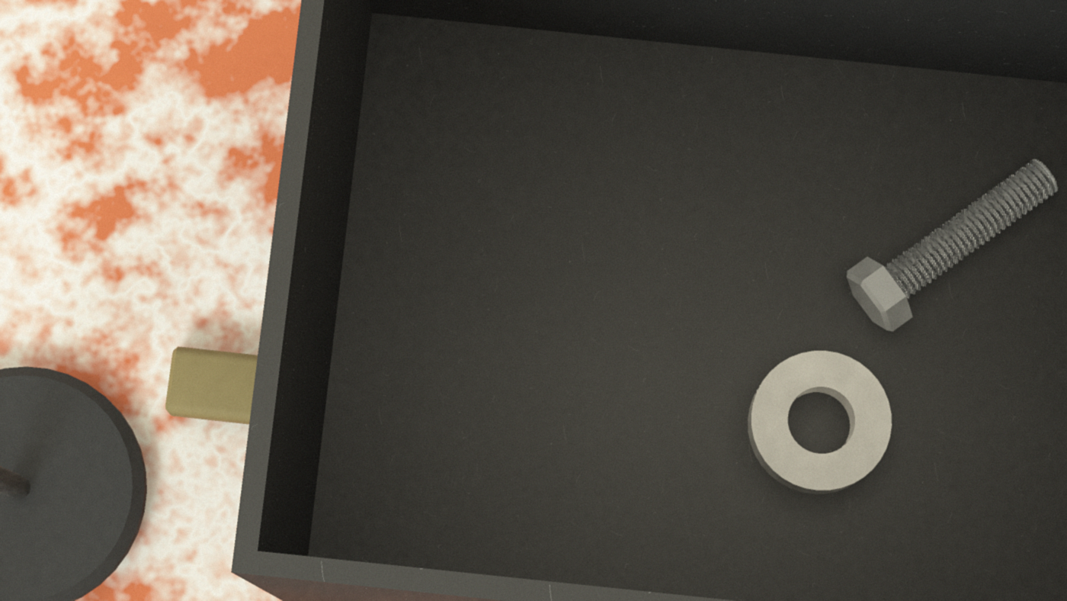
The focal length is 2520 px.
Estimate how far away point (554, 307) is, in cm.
121.7
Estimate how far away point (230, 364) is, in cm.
119.6
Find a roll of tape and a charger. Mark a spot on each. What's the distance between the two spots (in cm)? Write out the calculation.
Roll of tape: at (837, 384), depth ≈ 119.2 cm
Charger: at (211, 385), depth ≈ 119.4 cm
Difference in the image plane ≈ 29.7 cm
Depth difference = 119.4 - 119.2 = 0.2 cm
Distance = √(difference in the image plane² + depth difference²) = √(29.7² + 0.2²) = 29.7 cm
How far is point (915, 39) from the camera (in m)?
1.19
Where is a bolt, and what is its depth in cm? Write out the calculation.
Pixel: (946, 245)
Opposite edges: (862, 306), (1049, 170)
Apparent size = √((1049 - 862)² + (306 - 170)²) = 231 px
Real size ≈ 11.1 cm
Distance = focal length × real size / apparent size = 2520 × 11.1 / 231 = 121.1 cm
